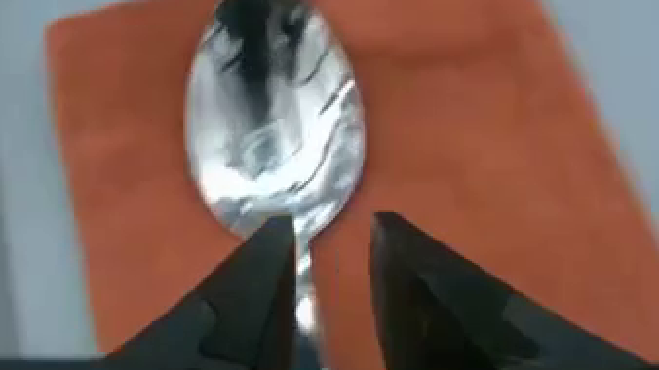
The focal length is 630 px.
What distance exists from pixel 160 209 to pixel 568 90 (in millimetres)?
105

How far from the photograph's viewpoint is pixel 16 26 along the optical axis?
0.519ft

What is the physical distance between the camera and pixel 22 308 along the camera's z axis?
0.139m

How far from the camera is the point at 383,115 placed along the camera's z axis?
0.507 feet

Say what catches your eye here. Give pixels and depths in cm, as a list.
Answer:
- spoon [273, 127]: 14.5 cm

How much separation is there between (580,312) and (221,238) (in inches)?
3.19

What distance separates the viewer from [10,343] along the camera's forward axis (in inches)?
5.37

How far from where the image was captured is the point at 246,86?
14.6 cm

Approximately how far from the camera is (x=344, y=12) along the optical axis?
6.23 inches

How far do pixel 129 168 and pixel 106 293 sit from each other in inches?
1.15

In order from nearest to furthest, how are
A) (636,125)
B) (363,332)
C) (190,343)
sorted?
(190,343) → (363,332) → (636,125)

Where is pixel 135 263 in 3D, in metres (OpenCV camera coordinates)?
(-0.044, 0.018, 0.143)

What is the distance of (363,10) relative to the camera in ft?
0.521

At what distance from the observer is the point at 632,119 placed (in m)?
0.167

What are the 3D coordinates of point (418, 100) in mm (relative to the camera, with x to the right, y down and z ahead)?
(22, -21, 157)

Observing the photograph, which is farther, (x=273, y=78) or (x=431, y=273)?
(x=273, y=78)

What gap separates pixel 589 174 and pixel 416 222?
0.145 ft

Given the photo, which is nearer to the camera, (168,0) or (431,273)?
(431,273)
